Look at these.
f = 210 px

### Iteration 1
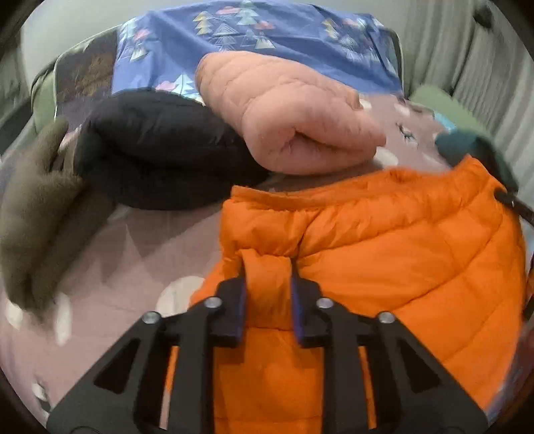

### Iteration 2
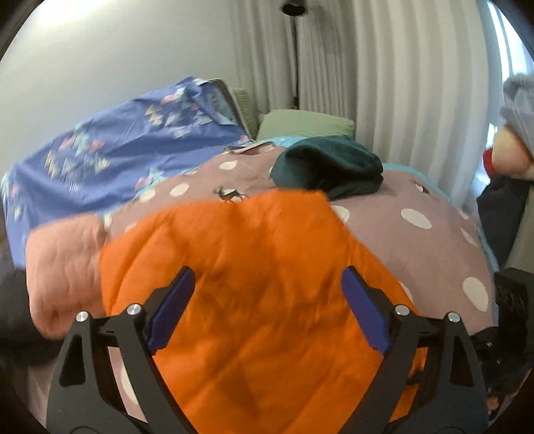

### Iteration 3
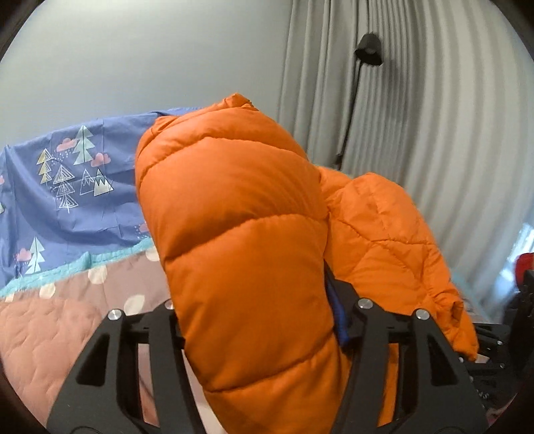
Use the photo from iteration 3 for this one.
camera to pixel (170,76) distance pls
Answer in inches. approximately 29.3 in
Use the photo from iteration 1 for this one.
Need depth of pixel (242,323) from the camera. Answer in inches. approximately 2.9 in
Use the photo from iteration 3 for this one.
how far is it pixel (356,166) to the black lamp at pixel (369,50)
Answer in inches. approximately 23.3 in
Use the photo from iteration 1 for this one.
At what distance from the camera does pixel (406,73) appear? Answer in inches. approximately 32.5 in
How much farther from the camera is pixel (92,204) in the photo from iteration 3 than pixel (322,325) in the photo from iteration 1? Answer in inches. 18.1 in
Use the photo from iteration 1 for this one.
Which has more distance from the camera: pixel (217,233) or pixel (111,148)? pixel (217,233)
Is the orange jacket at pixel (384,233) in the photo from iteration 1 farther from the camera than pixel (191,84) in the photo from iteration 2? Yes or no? no
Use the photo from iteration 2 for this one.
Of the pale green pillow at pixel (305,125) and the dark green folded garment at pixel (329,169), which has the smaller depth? the dark green folded garment
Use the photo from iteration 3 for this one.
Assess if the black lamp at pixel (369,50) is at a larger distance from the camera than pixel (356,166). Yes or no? no
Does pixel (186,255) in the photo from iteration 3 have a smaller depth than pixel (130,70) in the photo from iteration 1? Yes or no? yes
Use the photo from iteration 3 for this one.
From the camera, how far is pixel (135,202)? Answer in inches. approximately 25.2 in
